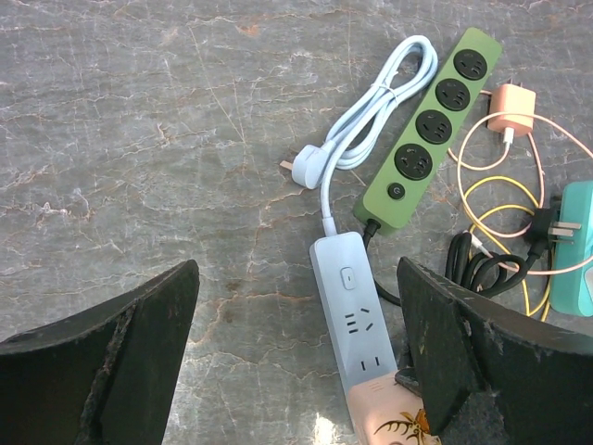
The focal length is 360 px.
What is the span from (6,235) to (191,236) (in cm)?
14.0

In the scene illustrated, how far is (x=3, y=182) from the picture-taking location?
288mm

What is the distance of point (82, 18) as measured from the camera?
328mm

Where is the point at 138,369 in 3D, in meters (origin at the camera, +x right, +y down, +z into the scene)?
(-0.043, 0.038, 0.095)

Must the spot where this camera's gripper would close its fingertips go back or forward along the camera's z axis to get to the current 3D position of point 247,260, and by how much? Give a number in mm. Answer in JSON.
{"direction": "forward", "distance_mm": 168}

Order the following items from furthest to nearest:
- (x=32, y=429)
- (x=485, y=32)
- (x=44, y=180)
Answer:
1. (x=485, y=32)
2. (x=44, y=180)
3. (x=32, y=429)

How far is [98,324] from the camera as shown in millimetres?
83

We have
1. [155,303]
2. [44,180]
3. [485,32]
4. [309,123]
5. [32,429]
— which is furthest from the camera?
[485,32]

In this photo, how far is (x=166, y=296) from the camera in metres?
0.114

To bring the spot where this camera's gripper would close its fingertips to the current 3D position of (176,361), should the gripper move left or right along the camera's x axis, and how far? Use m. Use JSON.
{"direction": "left", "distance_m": 0.041}

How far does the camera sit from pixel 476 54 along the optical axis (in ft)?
1.233

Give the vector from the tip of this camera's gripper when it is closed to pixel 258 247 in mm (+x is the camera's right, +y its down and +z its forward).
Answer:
(-36, 2, 172)

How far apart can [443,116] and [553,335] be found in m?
0.316

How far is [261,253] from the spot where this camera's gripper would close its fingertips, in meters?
0.175

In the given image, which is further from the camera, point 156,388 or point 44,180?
point 44,180

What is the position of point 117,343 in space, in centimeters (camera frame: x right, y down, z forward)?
(-4.3, 2.8, 8.4)

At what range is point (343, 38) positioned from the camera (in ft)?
1.257

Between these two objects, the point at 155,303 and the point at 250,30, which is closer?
the point at 155,303

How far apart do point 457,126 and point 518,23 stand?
21.0cm

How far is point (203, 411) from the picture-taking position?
0.939 feet

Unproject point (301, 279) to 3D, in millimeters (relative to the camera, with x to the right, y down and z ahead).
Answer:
(0, 50, 324)

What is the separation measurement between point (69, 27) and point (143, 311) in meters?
0.345

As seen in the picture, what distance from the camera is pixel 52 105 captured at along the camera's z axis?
30.8cm

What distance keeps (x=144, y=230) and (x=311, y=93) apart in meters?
0.205

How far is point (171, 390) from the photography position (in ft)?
0.391

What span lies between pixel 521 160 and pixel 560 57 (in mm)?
163

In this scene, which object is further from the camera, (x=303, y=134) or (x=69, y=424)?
(x=303, y=134)
